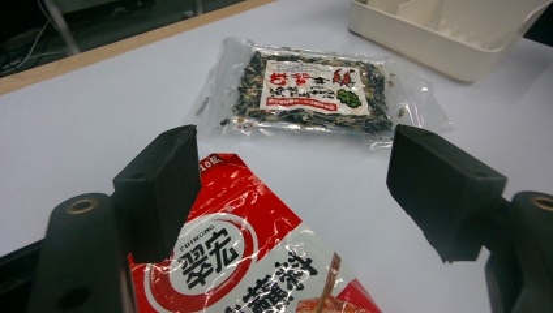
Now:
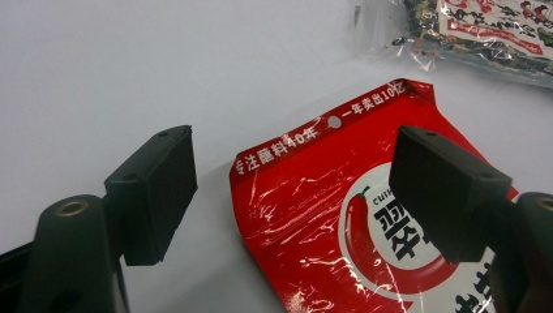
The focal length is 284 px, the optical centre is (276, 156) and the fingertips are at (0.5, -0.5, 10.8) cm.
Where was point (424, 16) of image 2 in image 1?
[250, 97]
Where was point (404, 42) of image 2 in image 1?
[229, 122]
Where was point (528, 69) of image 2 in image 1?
[322, 125]
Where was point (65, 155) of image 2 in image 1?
out of view
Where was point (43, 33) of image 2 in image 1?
out of view
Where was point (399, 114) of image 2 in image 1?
[215, 178]
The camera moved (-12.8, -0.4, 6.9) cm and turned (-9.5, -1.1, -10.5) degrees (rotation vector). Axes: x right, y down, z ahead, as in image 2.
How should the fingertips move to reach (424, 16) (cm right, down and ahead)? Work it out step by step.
In image 1: (250, 97)
Lens distortion: small
With the camera's turn undone = (250, 97) rotated by (9.5, 1.1, 10.5) degrees = (270, 42)
Shift in x = 270 − 424 = -154 px
Pixels from centre = 270 − 276 = -6 px
Depth = (focal length × move right − pixels from centre × move ahead) / shift = (284 × (-12.8) − (-6) × 6.9) / (-154) = (-3635.2 − (-41.4)) / (-154) = -3593.8 / (-154) = 23.3 cm
Right of the camera ≈ 12.2 cm
Down from the camera ≈ -11.7 cm
Offset = (right, down, depth) − fingertips = (12.2, -11.7, 23.3) − (0.5, -0.5, 10.8) = (11.7, -11.2, 12.5) cm
Would closing now pinch that exact spot? no
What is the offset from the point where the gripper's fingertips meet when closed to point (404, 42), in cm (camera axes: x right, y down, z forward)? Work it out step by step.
In image 1: (229, 122)
Lens distortion: small
With the camera's turn undone = (229, 122) rotated by (9.5, 1.1, 10.5) degrees = (245, 65)
Shift in x = 245 − 404 = -159 px
Pixels from centre = 245 − 276 = -31 px
Depth = (focal length × move right − pixels from centre × move ahead) / shift = (284 × (-12.8) − (-31) × 6.9) / (-159) = (-3635.2 − (-213.9)) / (-159) = -3421.3 / (-159) = 21.5 cm
Right of the camera ≈ 9.9 cm
Down from the camera ≈ -8.8 cm
Offset = (right, down, depth) − fingertips = (9.9, -8.8, 21.5) − (0.5, -0.5, 10.8) = (9.4, -8.3, 10.7) cm
Would closing now pinch that exact spot? no
